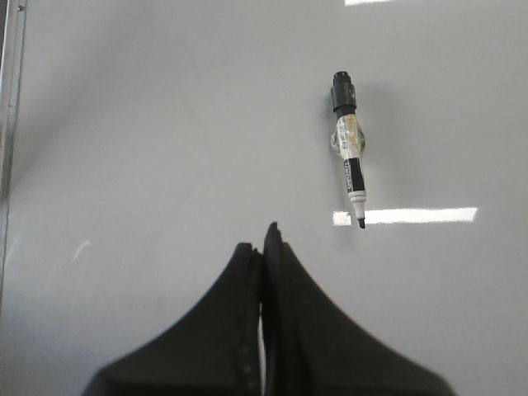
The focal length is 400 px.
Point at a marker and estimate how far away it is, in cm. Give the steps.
Location: (349, 136)
Endpoints: (337, 73), (364, 213)
Apparent size = sqrt((364 - 337)**2 + (213 - 73)**2) = 143 px
Real size ~ 12.3 cm
Depth = focal length * real size / apparent size = 400 * 12.3 / 143 = 34.4 cm
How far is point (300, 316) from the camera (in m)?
0.078
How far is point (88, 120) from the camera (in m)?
0.397
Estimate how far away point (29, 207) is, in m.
0.384
